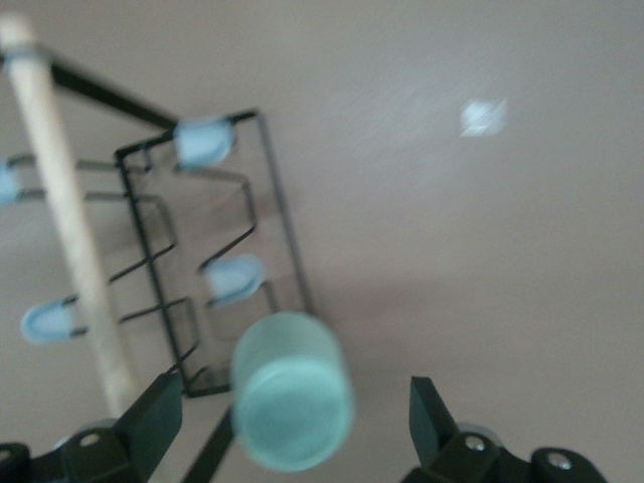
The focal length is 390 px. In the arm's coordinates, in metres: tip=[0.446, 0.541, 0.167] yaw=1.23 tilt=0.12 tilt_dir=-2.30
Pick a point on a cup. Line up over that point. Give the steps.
Cup: pixel (291, 403)
Spot straight below the gripper: (311, 352)
Offset right in the picture ≈ -0.009 m
Offset up in the picture ≈ -0.022 m
Picture right, in the arm's axes = (cos(yaw), sin(yaw)) = (cos(1.23), sin(1.23)) = (0.334, 0.942)
Picture up, in the arm's axes = (-sin(yaw), cos(yaw)) = (-0.942, 0.334)
Move = offset right × picture right + offset up × picture up = -0.009 × (0.334, 0.942) + (-0.022) × (-0.942, 0.334) = (0.018, -0.016) m
New position = tip + move = (0.446, 0.541) + (0.018, -0.016) = (0.464, 0.525) m
Length of the move = √(0.018² + (-0.016)²) = 0.024 m
Lined up to begin with (within 0.02 m)? 0.024 ≥ 0.02, so no
